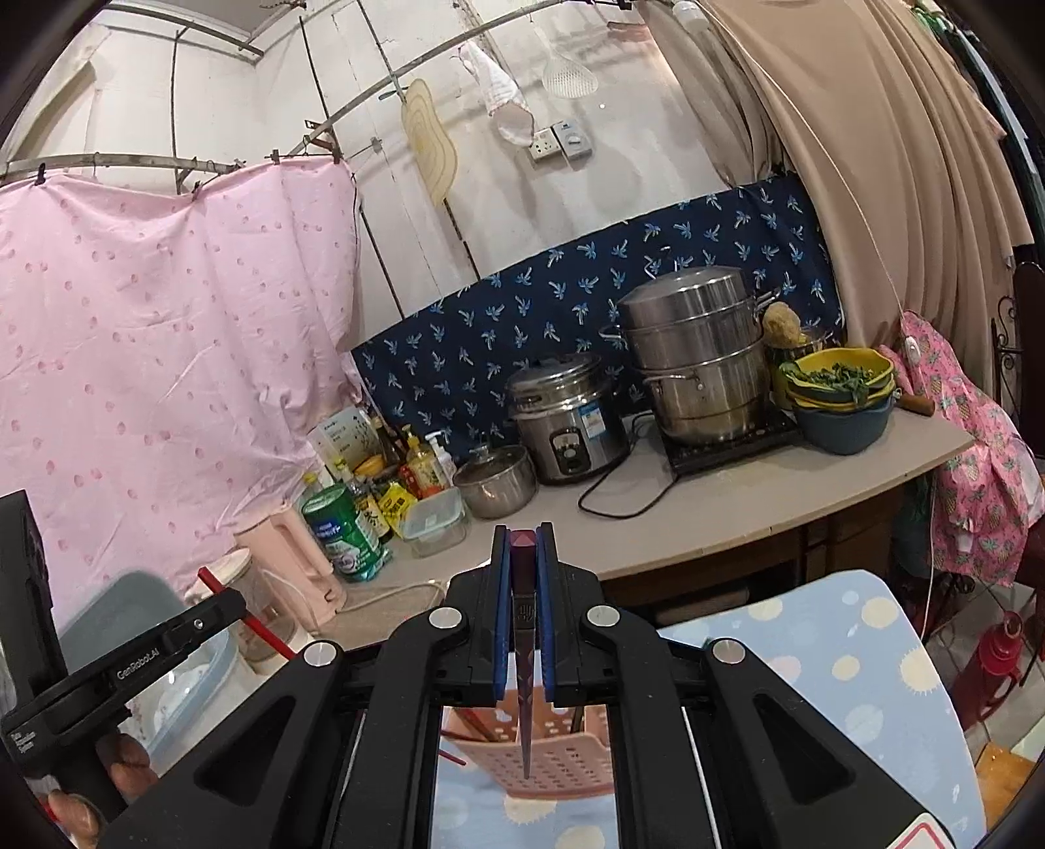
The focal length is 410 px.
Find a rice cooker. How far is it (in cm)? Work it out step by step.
Location: (571, 428)
Opposite edges: (520, 436), (612, 398)
Span in the image = √((612 − 520)² + (436 − 398)²) = 100 px
Physical span ≈ 22.3 cm
Distance = focal length × physical span ÷ span in the image = 410 × 22.3 ÷ 100 = 91.4 cm
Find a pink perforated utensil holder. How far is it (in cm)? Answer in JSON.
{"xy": [567, 765], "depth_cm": 27.0}
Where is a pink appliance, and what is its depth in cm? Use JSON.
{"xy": [288, 555], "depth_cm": 63.0}
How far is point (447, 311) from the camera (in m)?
1.091
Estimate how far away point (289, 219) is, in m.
0.881
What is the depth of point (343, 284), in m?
1.112
